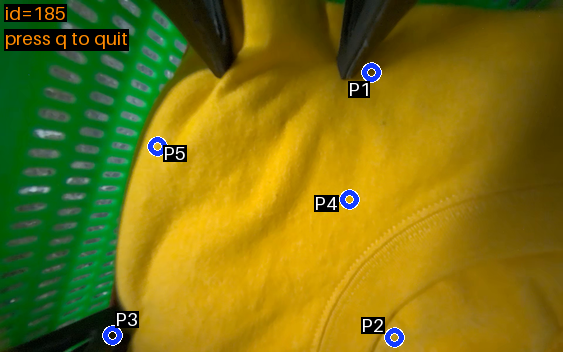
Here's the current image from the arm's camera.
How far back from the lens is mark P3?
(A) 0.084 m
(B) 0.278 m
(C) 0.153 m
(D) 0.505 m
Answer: A
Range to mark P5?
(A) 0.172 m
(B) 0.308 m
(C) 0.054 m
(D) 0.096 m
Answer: D
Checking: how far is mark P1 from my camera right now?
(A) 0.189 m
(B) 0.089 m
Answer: B
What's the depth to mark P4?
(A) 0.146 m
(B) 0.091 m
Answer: B
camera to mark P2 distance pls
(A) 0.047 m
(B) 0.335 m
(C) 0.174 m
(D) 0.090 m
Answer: D
